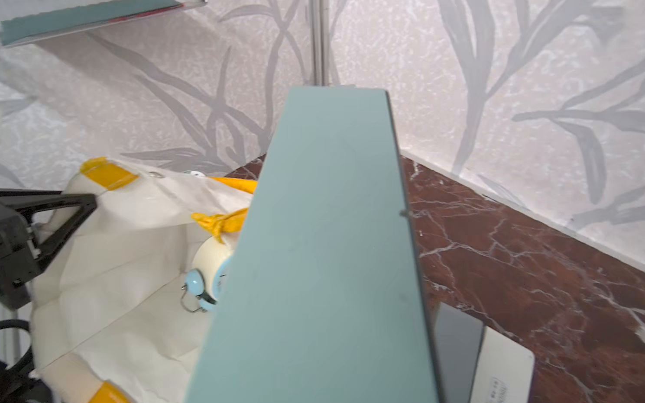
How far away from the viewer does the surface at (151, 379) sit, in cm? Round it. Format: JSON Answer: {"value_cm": 30}
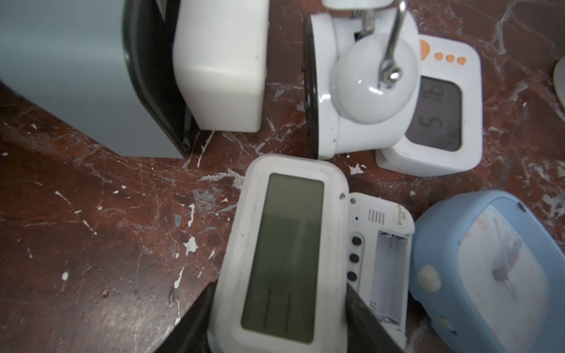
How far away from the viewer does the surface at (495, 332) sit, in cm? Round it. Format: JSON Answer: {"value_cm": 12}
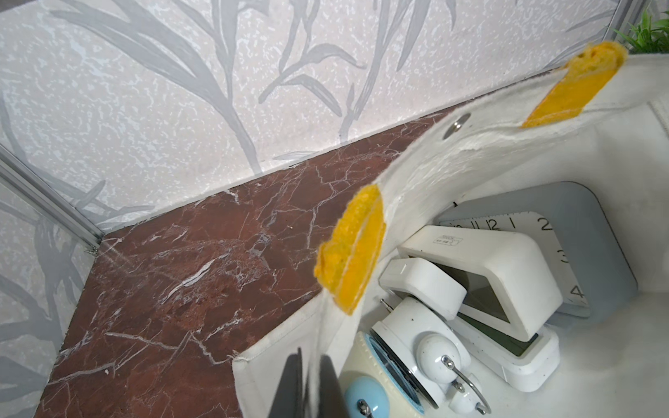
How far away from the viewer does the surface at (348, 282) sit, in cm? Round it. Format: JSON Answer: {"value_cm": 9}
